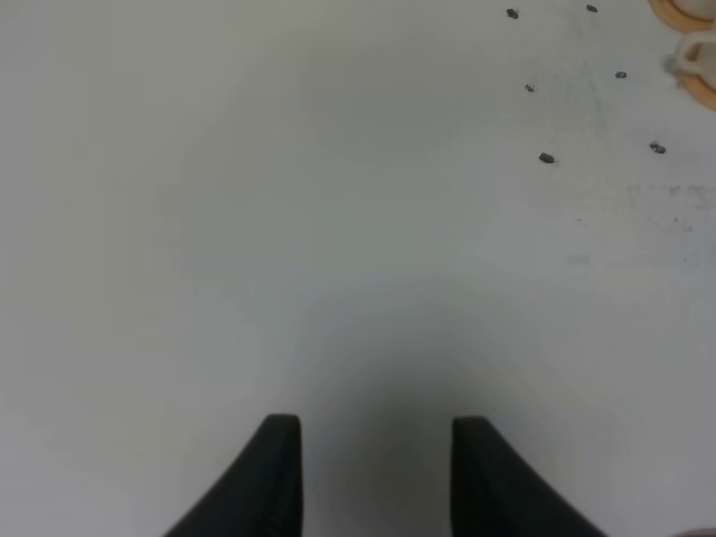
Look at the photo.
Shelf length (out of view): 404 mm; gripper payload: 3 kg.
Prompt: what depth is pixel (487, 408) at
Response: Approx. 0.331 meters.

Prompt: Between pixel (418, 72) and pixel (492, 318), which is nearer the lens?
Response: Pixel (492, 318).

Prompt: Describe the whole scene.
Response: A smooth, pale grey surface fills most of the view, with a darker shaded patch near the bottom between two black gripper fingers. Small dark specks and scuffs are scattered towards the upper right. In the top right corner, a white object with a handle sits partly in view on an orange-brown round base.

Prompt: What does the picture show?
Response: A mostly bare, pale grey surface with a few dark specks and part of a white, handled object on an orange-brown round base at the top right, seen above two dark gripper fingers.

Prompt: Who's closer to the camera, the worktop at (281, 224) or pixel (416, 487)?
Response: Pixel (416, 487).

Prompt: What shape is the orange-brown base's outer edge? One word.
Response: Round

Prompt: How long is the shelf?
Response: The shelf is 404 mm long.

